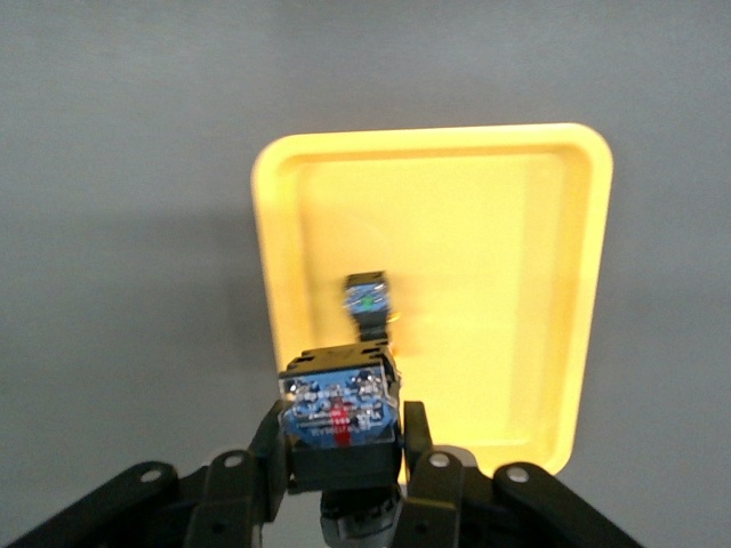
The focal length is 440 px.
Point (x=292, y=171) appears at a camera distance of 35.1 cm.
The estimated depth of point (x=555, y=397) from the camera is 40.7 cm.
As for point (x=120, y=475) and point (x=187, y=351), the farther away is point (x=187, y=351).
